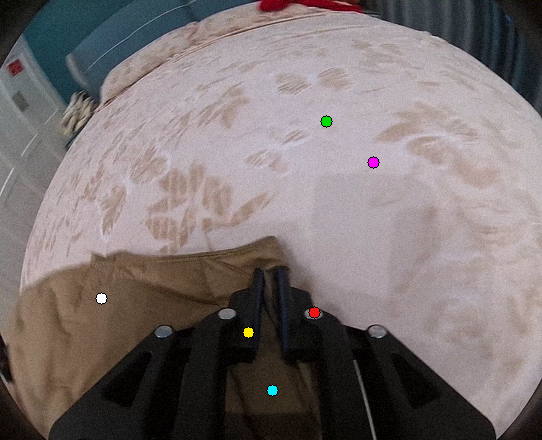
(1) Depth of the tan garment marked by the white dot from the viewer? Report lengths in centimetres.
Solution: 14.7
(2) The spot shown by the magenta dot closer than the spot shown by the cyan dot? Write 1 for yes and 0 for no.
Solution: 0
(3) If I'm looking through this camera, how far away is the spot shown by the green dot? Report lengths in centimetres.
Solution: 18.7
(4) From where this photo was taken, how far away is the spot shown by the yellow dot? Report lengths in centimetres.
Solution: 7.1
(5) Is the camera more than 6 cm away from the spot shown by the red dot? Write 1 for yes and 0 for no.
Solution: 1
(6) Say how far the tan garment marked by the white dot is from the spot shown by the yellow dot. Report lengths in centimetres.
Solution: 18.3
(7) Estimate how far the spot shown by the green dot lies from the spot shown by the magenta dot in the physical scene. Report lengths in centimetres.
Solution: 7.0
